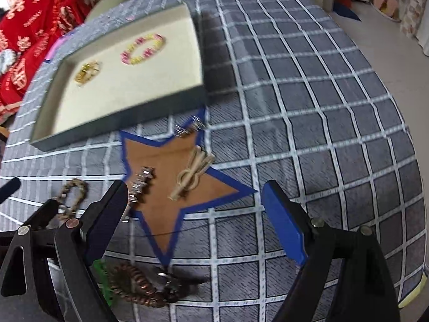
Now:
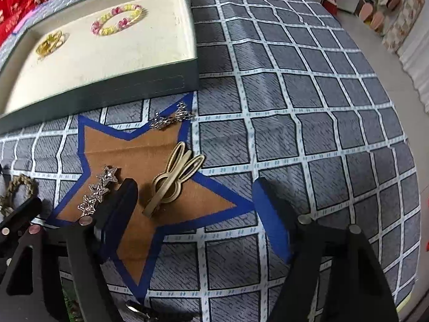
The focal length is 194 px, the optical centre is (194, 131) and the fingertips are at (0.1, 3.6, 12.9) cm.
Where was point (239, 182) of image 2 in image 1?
[241, 173]
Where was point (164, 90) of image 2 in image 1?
[183, 107]
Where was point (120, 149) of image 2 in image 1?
[154, 154]
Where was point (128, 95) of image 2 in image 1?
[157, 113]
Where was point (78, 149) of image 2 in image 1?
[122, 156]
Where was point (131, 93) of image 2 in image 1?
[158, 111]
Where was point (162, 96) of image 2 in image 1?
[182, 112]
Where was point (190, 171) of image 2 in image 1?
[204, 167]
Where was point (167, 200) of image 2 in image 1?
[188, 188]
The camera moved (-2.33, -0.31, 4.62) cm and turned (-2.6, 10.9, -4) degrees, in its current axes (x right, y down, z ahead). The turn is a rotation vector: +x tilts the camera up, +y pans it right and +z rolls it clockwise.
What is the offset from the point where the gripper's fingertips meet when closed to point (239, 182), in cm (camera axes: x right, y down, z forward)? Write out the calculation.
Same point in image 1: (241, 173)
Lens distortion: small
With the camera's turn undone = (241, 173) rotated by (2.6, -10.9, 4) degrees = (200, 165)
Disparity in x = 200 - 239 = -39 px
Pixels from centre = 200 - 194 = 6 px
Depth = (focal length × move right - pixels from centre × move ahead) / disparity = (194 × (-2.33) - 6 × 4.62) / (-39) = (-452.02 - 27.72) / (-39) = -479.74 / (-39) = 12.3 cm
Right of the camera ≈ 3.0 cm
Down from the camera ≈ 3.3 cm
Offset = (right, down, depth) - fingertips = (3.0, 3.3, 12.3) - (0.1, 3.6, 12.9) = (2.9, -0.3, -0.6) cm
Between the fingers? maybe
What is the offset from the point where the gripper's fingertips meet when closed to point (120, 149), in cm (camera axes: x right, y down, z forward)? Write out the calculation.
Same point in image 1: (154, 154)
Lens distortion: small
With the camera's turn undone = (154, 154) rotated by (2.6, -10.9, 4) degrees = (112, 142)
Disparity in x = 112 - 120 = -8 px, too small to triangulate
Depth ≈ 13.8 cm
Right of the camera ≈ -5.5 cm
Down from the camera ≈ 1.3 cm
Offset = (right, down, depth) - fingertips = (-5.5, 1.3, 13.8) - (0.1, 3.6, 12.9) = (-5.6, -2.3, 0.9) cm
Between the fingers? no
